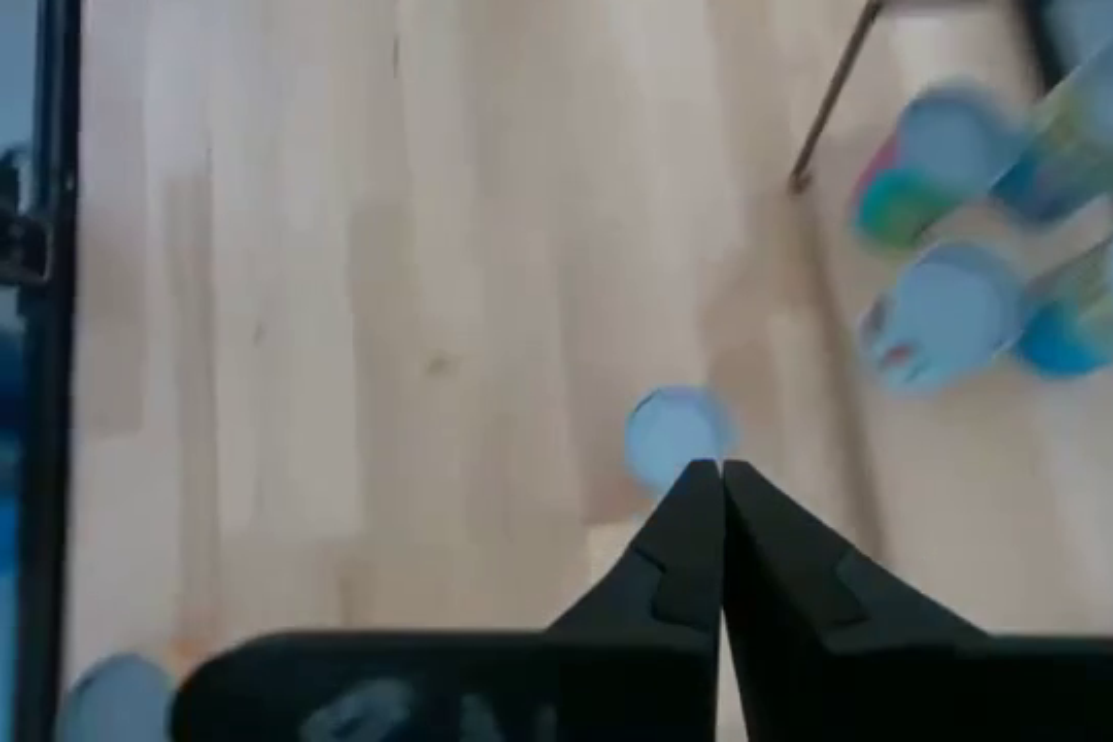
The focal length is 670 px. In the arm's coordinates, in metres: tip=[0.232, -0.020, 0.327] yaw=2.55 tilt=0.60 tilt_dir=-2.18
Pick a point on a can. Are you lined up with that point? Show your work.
Can: pixel (953, 145)
Where the gripper would land, going straight down: (665, 518)
Offset right in the picture ≈ 0.153 m
Offset up in the picture ≈ 0.197 m
Picture right, in the arm's axes = (cos(yaw), sin(yaw)) = (cos(2.55), sin(2.55)) = (-0.830, 0.558)
Picture up, in the arm's axes = (-sin(yaw), cos(yaw)) = (-0.558, -0.830)
Move = offset right × picture right + offset up × picture up = 0.153 × (-0.830, 0.558) + 0.197 × (-0.558, -0.830) = (-0.237, -0.078) m
Target = tip + move = (0.232, -0.020) + (-0.237, -0.078) = (-0.005, -0.098) m
Distance to move = √((-0.237)² + (-0.078)²) = 0.250 m
Lined up (within 0.02 m)? 0.250 ≥ 0.02, so no
